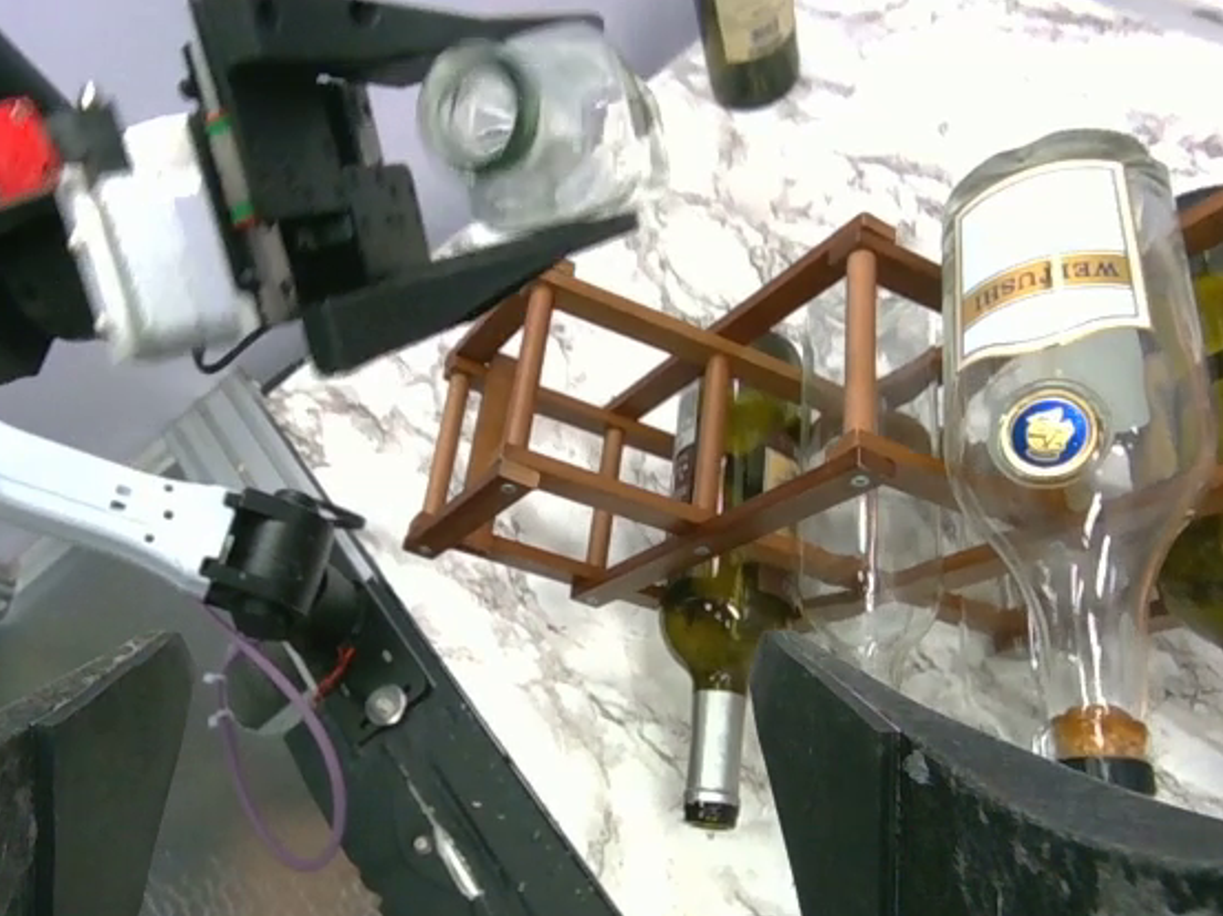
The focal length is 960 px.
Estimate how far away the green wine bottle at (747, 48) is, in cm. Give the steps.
True span ≈ 7.0 cm
Edge pixels: (705, 53), (796, 44)
Span in pixels = sqrt((796 - 705)^2 + (53 - 44)^2) = 91 px
Depth = focal length * true span / span in pixels = 960 * 7.0 / 91 = 73.8 cm
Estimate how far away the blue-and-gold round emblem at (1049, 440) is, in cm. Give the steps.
True span ≈ 3.2 cm
Edge pixels: (1049, 390), (1049, 483)
Span in pixels = 483 - 390 = 93 px
Depth = focal length * true span / span in pixels = 960 * 3.2 / 93 = 33.0 cm
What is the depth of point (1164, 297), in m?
0.335
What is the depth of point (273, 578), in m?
0.591
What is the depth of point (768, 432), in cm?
54.8
